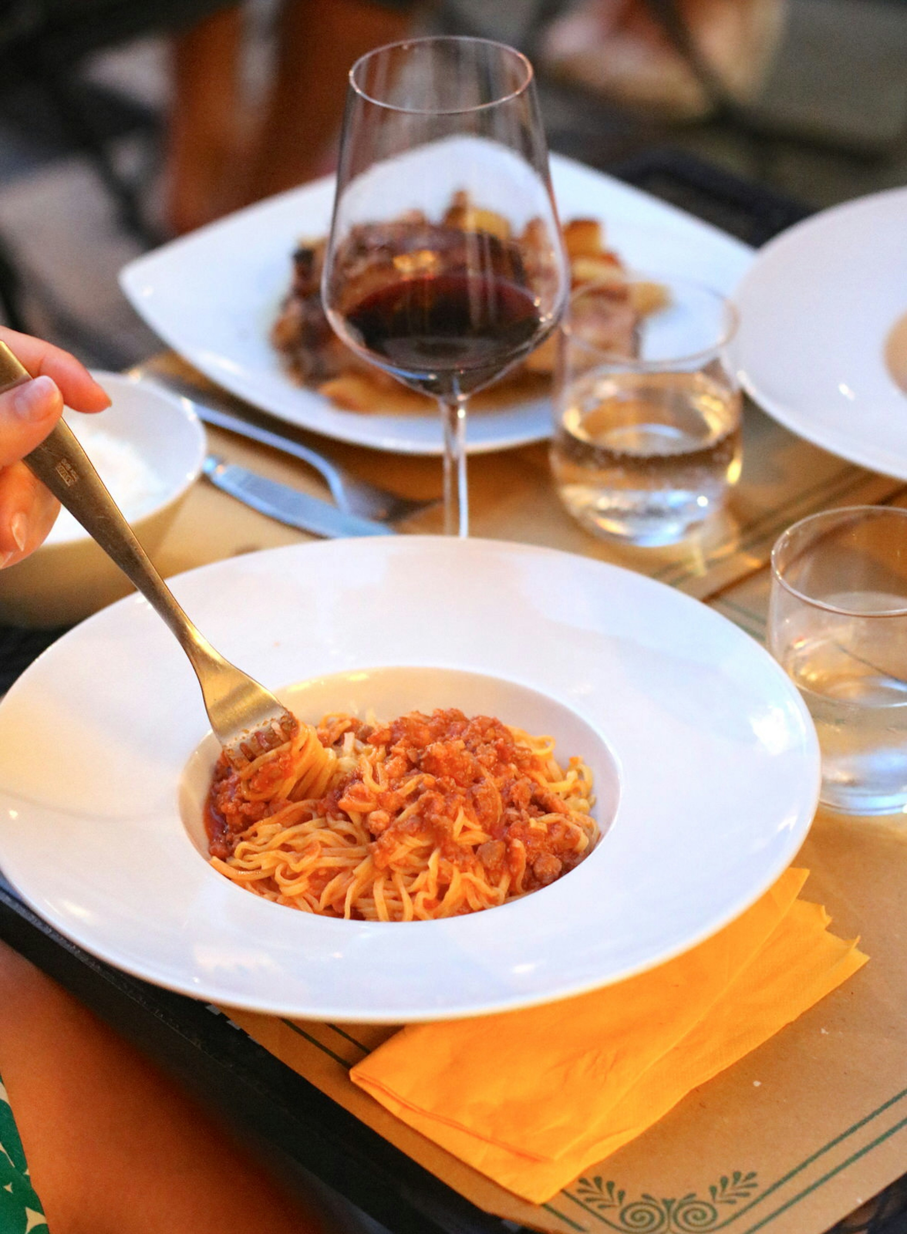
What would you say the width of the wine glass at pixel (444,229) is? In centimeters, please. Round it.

~8 cm

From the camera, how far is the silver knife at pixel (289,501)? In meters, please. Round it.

~0.89 m

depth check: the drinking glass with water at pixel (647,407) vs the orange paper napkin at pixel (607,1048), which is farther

the drinking glass with water

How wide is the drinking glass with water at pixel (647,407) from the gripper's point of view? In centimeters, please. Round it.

~7 cm

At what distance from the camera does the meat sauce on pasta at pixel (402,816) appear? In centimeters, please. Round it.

~70 cm

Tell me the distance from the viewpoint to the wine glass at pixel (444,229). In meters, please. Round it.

~0.79 m

